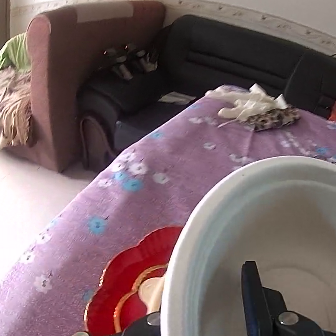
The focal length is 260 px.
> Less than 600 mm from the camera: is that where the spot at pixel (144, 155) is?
Yes
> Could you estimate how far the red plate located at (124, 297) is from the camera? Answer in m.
0.193 m
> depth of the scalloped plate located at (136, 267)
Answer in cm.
21.2 cm
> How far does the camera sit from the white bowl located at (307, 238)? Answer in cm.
12.8 cm
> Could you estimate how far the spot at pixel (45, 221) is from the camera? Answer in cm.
120.3 cm
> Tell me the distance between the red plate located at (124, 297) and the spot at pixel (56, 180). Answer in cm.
140.0 cm
